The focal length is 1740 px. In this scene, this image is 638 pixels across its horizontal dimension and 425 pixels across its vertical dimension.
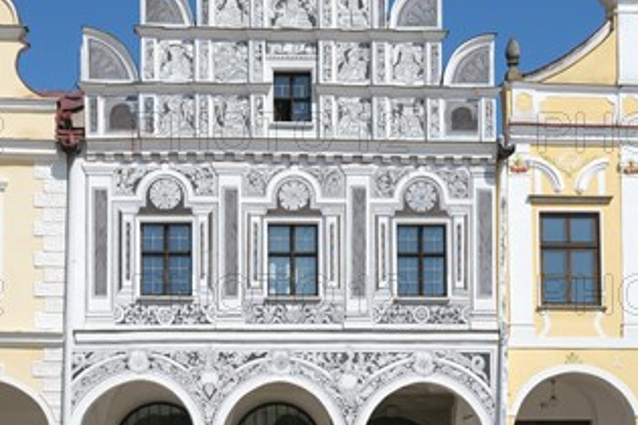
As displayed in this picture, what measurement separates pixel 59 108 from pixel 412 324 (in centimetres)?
799

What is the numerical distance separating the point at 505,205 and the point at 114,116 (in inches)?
300

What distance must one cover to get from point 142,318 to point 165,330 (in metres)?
0.49

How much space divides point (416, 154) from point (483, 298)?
9.79ft

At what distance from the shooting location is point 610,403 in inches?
1358

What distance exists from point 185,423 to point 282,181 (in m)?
5.29

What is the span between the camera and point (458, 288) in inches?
1288

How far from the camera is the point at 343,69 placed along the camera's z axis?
108 feet

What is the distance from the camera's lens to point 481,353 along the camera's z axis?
32521mm

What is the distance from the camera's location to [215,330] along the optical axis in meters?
32.2

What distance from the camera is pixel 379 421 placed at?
34.7 m

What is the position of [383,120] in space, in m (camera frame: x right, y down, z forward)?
(1.23, -1.74, 32.91)

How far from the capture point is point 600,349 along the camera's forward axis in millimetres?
33100

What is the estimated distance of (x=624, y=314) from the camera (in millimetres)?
33275

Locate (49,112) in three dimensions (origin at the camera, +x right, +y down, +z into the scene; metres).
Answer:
(-5.02, -1.87, 32.45)

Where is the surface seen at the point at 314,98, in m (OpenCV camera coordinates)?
(-0.08, -2.17, 32.97)

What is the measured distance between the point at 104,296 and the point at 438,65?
766 centimetres

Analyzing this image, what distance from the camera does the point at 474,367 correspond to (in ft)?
107
